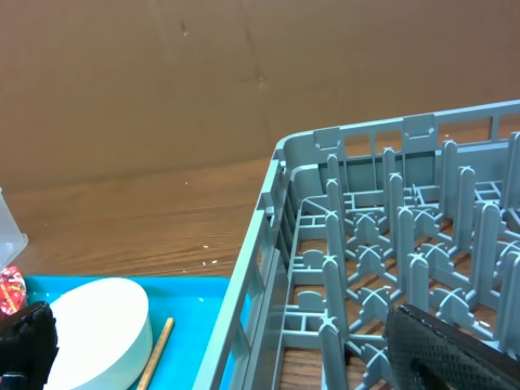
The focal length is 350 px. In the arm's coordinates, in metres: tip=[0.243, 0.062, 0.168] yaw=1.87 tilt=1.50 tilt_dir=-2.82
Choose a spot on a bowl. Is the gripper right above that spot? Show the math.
Bowl: pixel (100, 324)
Going straight down, the gripper lands: below the picture
Offset right in the picture ≈ -0.146 m
Offset up in the picture ≈ 0.144 m
Picture right, in the arm's axes = (cos(yaw), sin(yaw)) = (cos(1.87), sin(1.87)) = (-0.295, 0.956)
Picture up, in the arm's axes = (-sin(yaw), cos(yaw)) = (-0.956, -0.295)
Move = offset right × picture right + offset up × picture up = -0.146 × (-0.295, 0.956) + 0.144 × (-0.956, -0.295) = (-0.095, -0.182) m
Target = tip + move = (0.243, 0.062) + (-0.095, -0.182) = (0.148, -0.120) m
Length of the move = √((-0.095)² + (-0.182)²) = 0.205 m
Lined up (within 0.02 m)? 0.205 ≥ 0.02, so no
